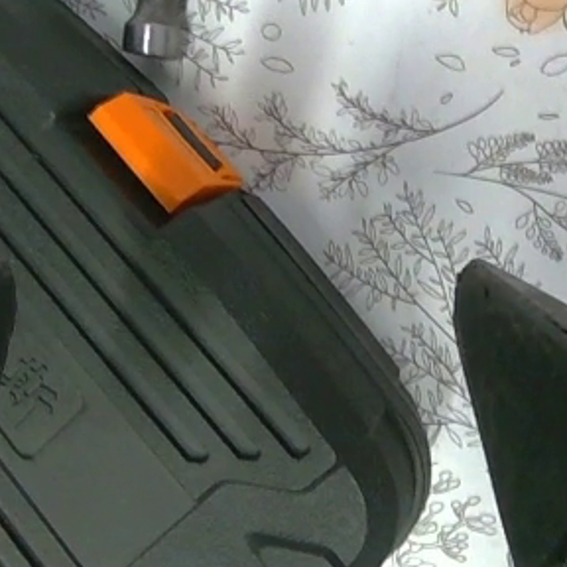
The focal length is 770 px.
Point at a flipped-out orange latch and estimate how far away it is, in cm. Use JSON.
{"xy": [174, 158], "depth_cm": 21.1}
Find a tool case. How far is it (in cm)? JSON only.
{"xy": [203, 467], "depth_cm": 19.9}
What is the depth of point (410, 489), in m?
0.20
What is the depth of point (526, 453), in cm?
11.2
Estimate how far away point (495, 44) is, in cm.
23.3
